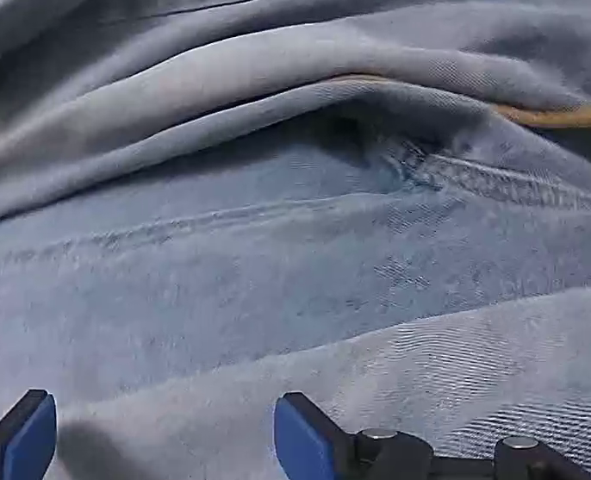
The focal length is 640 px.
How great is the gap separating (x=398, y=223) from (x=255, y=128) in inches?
2.46

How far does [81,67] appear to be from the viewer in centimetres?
29.8

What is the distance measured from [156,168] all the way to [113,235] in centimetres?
3.5

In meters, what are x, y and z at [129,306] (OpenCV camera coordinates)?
(-0.054, 0.022, 0.204)

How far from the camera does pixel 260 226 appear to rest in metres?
0.219

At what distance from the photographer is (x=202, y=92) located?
241 mm

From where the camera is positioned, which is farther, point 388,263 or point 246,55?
point 246,55

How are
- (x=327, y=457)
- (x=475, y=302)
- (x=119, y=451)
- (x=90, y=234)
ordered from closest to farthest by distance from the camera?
(x=327, y=457)
(x=119, y=451)
(x=475, y=302)
(x=90, y=234)

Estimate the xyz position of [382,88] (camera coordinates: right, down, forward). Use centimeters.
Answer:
(3.1, -5.2, 21.9)

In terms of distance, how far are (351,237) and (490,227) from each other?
0.047 m

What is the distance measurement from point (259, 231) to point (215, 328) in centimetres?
3.9

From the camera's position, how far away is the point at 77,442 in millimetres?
138

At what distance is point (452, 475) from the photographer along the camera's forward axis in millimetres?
89

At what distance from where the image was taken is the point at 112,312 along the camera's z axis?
0.203 meters

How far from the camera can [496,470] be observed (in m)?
0.086

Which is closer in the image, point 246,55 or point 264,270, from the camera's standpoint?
point 264,270

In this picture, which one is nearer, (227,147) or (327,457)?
(327,457)

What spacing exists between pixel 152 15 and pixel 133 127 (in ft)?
0.350

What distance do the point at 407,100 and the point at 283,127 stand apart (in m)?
0.053

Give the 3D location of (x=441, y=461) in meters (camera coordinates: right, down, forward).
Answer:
(0.024, 0.033, 0.094)

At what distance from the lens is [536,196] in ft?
0.671

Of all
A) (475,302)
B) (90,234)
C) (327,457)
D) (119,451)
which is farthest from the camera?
(90,234)

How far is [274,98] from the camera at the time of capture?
22.6 centimetres
